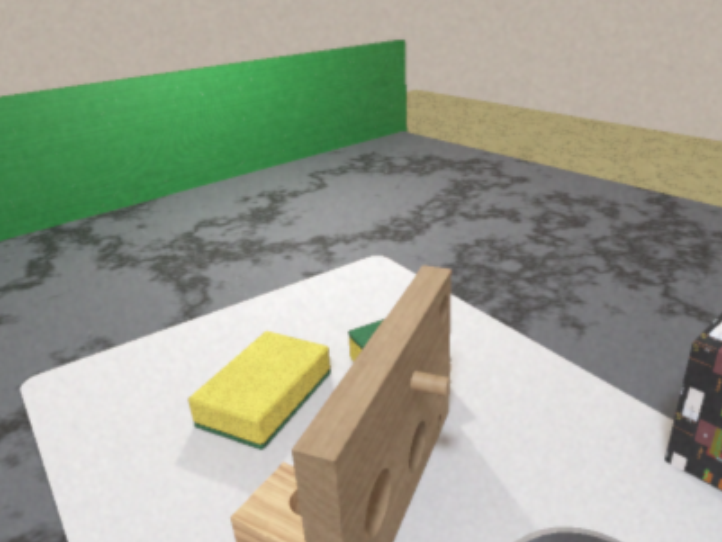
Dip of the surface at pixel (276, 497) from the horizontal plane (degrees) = 0°
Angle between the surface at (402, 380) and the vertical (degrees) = 0°
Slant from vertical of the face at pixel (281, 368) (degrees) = 90°
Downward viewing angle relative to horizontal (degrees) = 27°
